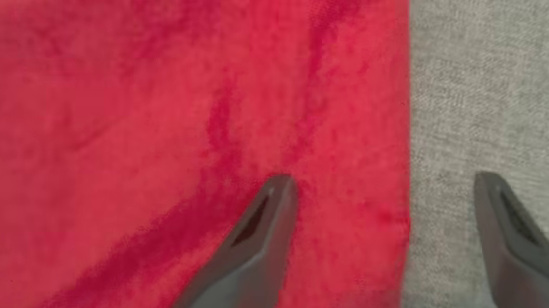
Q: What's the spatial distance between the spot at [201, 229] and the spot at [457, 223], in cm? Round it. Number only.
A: 6
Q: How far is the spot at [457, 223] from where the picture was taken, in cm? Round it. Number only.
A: 10
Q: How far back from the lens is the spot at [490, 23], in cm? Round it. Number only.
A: 12
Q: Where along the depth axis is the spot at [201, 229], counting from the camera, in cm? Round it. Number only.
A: 11
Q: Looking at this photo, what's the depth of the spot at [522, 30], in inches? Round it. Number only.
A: 4
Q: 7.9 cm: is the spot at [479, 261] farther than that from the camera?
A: Yep
